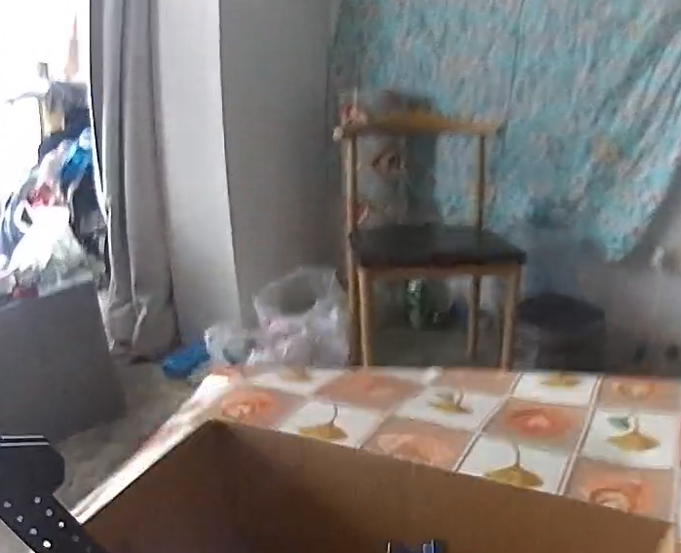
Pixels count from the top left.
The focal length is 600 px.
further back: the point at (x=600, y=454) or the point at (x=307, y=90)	The point at (x=307, y=90)
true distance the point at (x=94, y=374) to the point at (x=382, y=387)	1.0 meters
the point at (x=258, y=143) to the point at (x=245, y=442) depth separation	1.3 meters
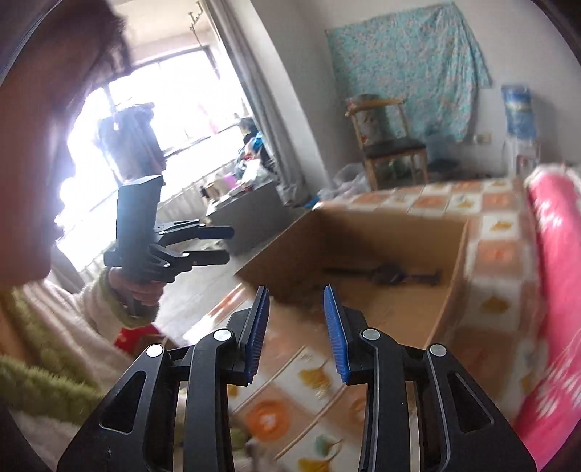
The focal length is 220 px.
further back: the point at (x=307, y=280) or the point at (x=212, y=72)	The point at (x=212, y=72)
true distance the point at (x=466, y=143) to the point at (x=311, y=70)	1.3 meters
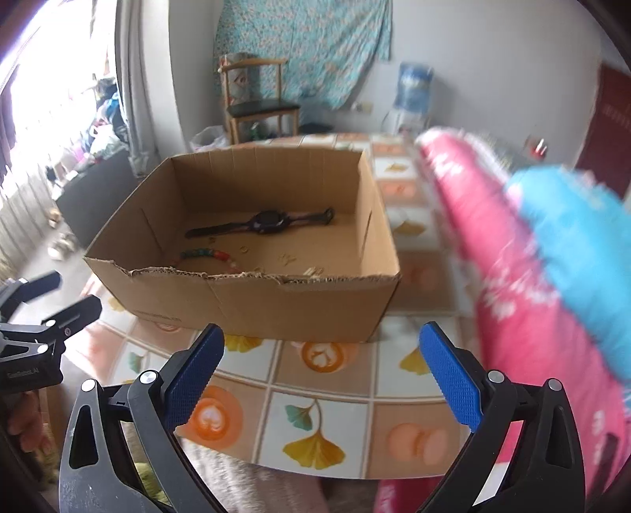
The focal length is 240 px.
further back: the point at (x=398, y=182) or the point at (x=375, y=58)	The point at (x=375, y=58)
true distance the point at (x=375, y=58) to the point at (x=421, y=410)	1.9 meters
